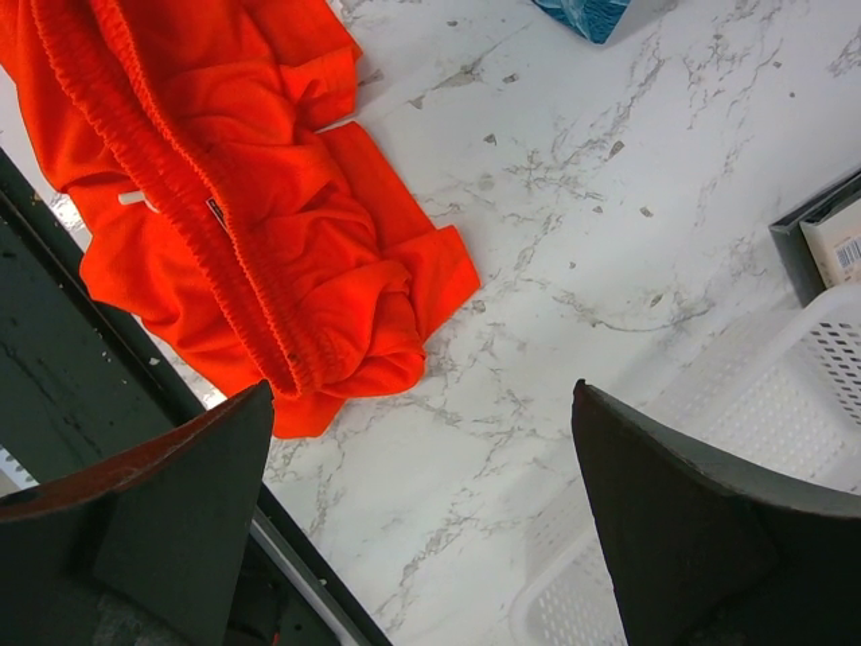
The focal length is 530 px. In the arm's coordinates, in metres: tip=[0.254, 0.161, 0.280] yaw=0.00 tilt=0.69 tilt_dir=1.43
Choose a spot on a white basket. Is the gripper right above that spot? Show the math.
White basket: at (770, 396)
Spot straight below the gripper: (386, 296)
Gap right in the image ~ 0.344 m
Gap up in the image ~ -0.103 m
Image right, in the arm's axes = (cos(yaw), sin(yaw)) = (cos(0.00), sin(0.00)) = (1.000, 0.000)
Image up, in the arm's axes = (-sin(yaw), cos(yaw)) = (0.000, 1.000)
Move = gap right * image right + gap up * image up = 0.344 * (1.000, 0.000) + (-0.103) * (0.000, 1.000) = (0.344, -0.103) m
Target = tip + move = (0.254, 0.161) + (0.344, -0.103) = (0.598, 0.058) m
Length of the move = sqrt(0.344**2 + (-0.103)**2) = 0.359 m
Lined up (within 0.02 m)? 0.359 >= 0.02, so no
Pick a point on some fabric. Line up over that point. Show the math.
Fabric: at (267, 245)
Spot straight below the gripper: (386, 296)
Gap right in the image ~ -0.079 m
Gap up in the image ~ 0.037 m
Image right, in the arm's axes = (cos(yaw), sin(yaw)) = (cos(0.00), sin(0.00)) = (1.000, 0.000)
Image up, in the arm's axes = (-sin(yaw), cos(yaw)) = (0.000, 1.000)
Move = gap right * image right + gap up * image up = -0.079 * (1.000, 0.000) + 0.037 * (0.000, 1.000) = (-0.079, 0.037) m
Target = tip + move = (0.254, 0.161) + (-0.079, 0.037) = (0.175, 0.198) m
Length of the move = sqrt((-0.079)**2 + 0.037**2) = 0.087 m
Lined up already (within 0.02 m)? 0.087 >= 0.02, so no
